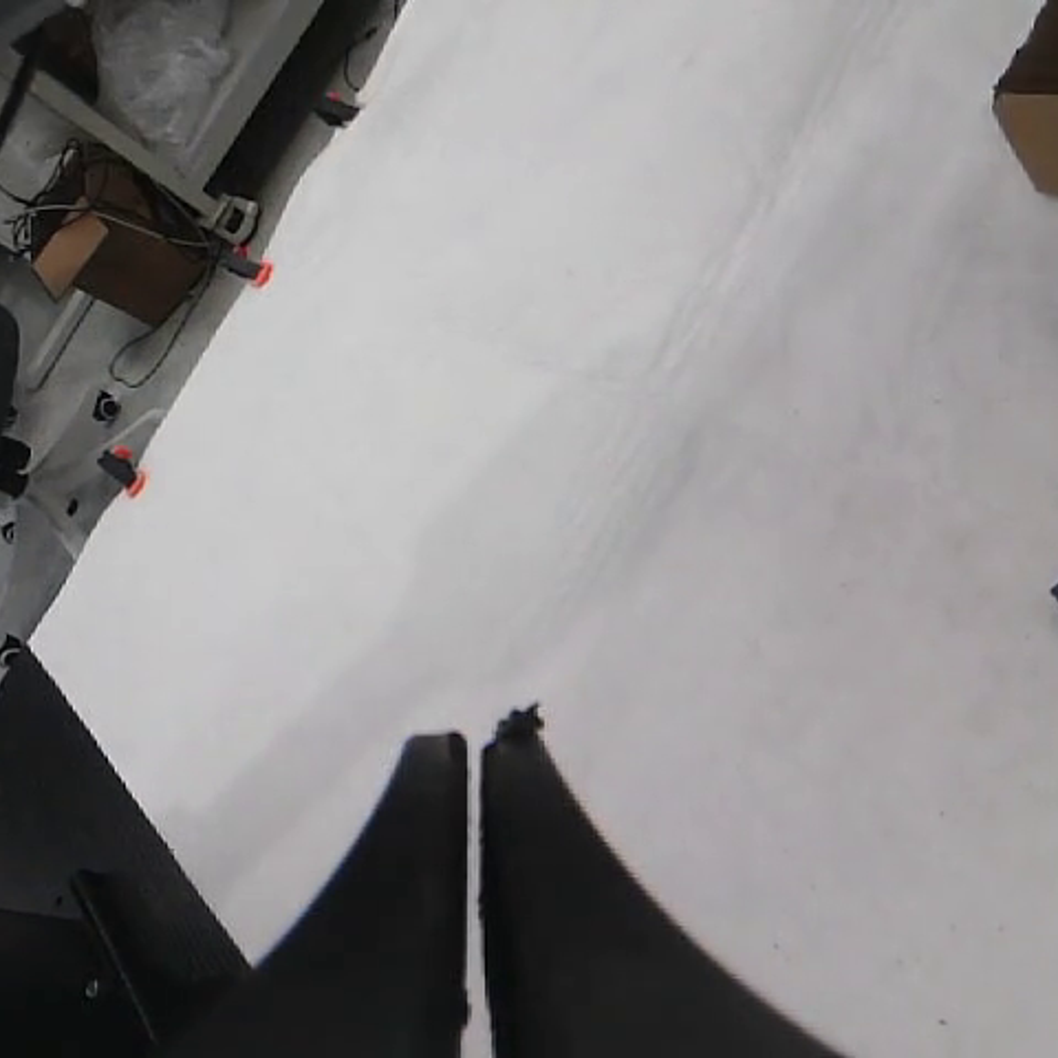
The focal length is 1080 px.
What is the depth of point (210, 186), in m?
2.837
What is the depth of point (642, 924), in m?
0.081
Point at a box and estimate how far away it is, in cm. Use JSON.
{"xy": [133, 270], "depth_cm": 274.8}
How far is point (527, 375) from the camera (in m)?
0.525
